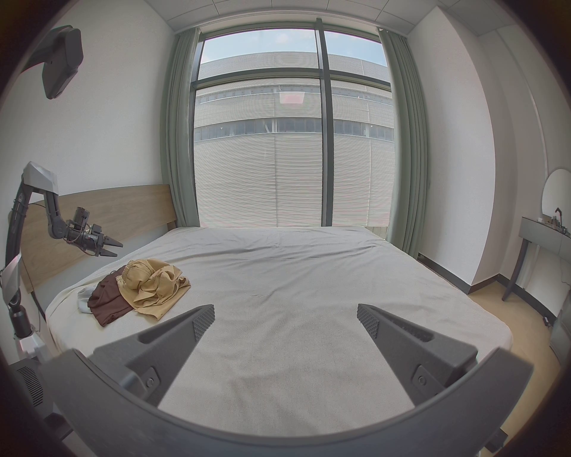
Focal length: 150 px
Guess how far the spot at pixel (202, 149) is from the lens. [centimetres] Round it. 142 cm.
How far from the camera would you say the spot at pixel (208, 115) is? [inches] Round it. 53 in.
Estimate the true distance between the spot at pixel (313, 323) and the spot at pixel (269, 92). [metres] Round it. 1.92 m.
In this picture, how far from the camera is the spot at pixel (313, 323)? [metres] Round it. 0.40 m.
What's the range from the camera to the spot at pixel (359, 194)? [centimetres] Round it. 145 cm.
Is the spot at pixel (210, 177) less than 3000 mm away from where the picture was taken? Yep.
